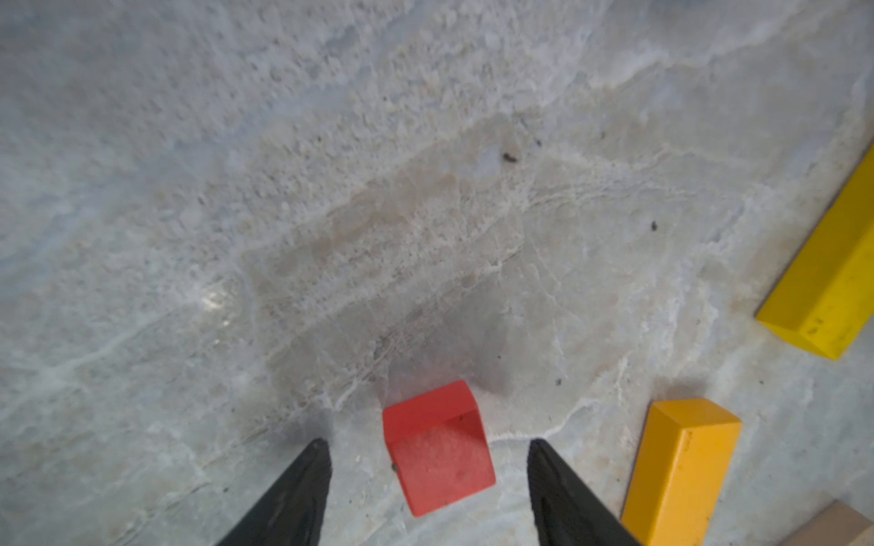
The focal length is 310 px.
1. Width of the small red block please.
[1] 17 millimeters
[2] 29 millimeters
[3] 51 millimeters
2
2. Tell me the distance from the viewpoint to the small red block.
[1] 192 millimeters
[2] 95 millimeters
2
